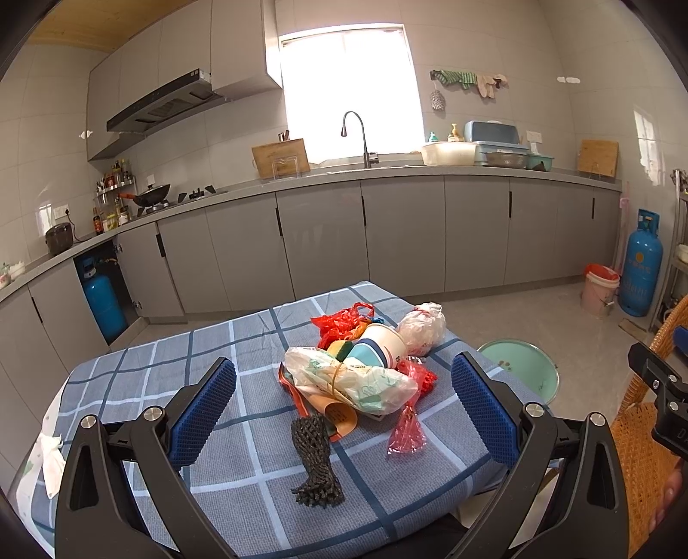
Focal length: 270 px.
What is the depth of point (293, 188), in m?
1.243
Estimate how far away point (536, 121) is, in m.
1.415
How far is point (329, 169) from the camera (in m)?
1.667
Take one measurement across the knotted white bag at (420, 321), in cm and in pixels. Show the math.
Actual size ≈ 7.7 cm
Opposite edges: (413, 307), (433, 348)
Size in the image = √((433 - 413)² + (348 - 307)²) = 46 px
